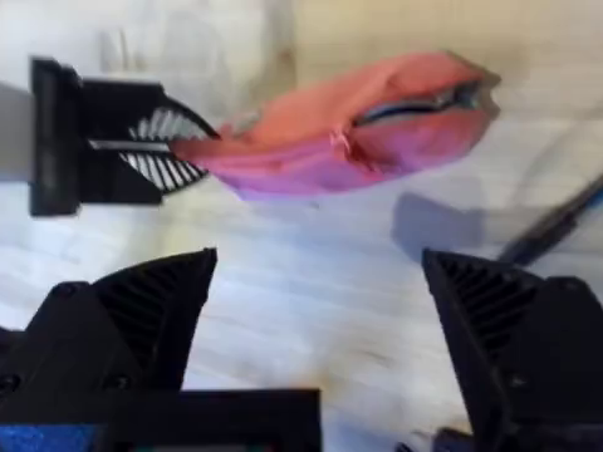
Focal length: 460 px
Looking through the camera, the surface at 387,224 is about 36.5 centimeters away.
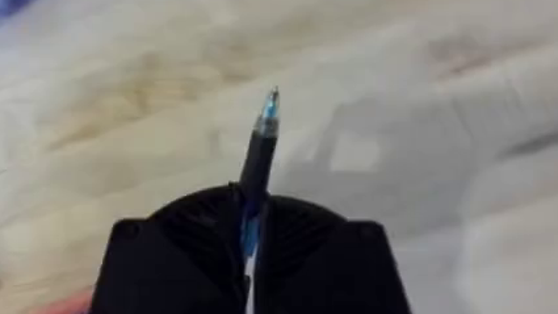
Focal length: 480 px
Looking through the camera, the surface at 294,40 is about 35.0 centimeters away.
